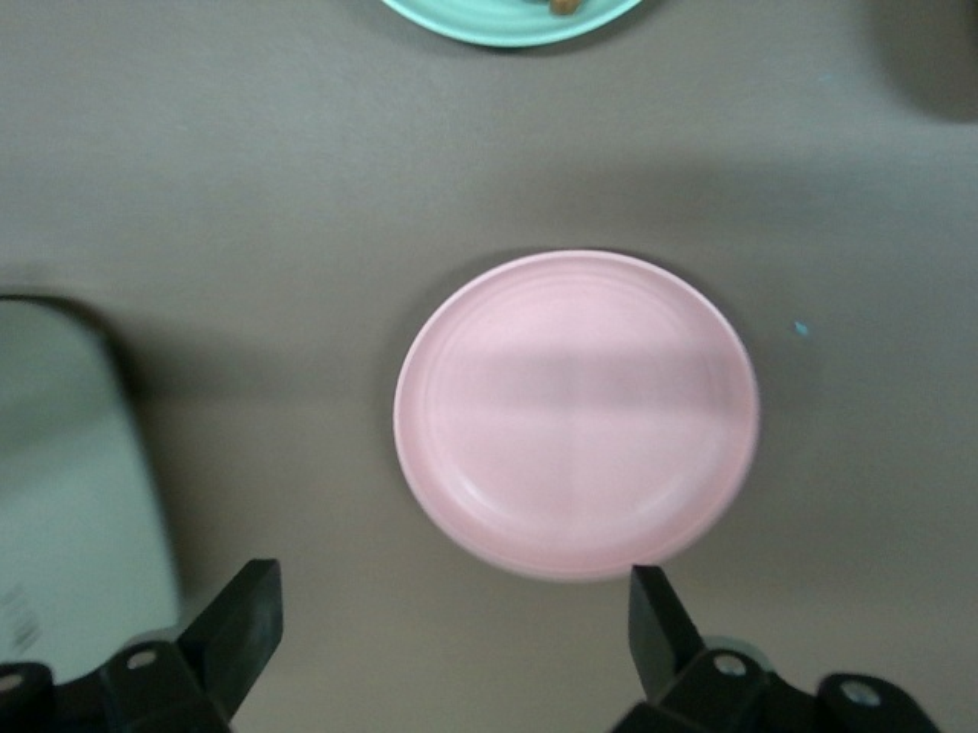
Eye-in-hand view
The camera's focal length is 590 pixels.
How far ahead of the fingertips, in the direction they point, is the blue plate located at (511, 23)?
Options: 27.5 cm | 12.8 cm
12.8 cm
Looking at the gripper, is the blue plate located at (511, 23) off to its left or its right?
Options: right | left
right
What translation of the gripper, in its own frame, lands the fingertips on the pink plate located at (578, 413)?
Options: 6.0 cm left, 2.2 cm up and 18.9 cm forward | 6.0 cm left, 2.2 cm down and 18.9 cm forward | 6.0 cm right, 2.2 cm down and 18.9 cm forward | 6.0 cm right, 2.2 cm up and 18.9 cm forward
6.0 cm right, 2.2 cm up and 18.9 cm forward
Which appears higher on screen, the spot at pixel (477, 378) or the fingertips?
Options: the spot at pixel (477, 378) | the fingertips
the spot at pixel (477, 378)
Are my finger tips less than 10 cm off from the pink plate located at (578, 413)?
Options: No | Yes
No
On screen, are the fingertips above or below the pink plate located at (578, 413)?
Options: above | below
below
